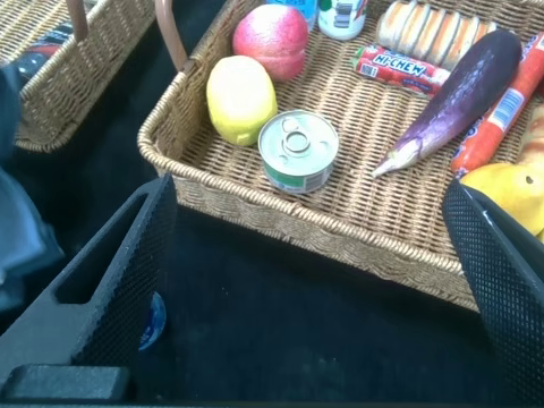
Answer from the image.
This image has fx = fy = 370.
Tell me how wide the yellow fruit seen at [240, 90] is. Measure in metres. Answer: Around 0.058 m
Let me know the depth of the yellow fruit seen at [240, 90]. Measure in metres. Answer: Around 0.311 m
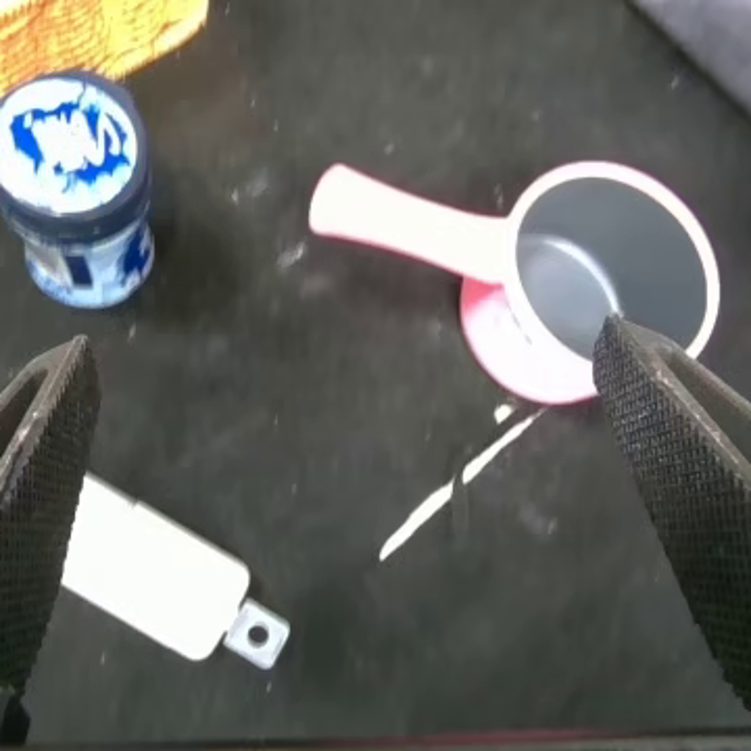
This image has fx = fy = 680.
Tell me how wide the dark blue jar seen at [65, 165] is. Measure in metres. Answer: Around 0.045 m
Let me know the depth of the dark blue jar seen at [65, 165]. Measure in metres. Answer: Around 0.195 m
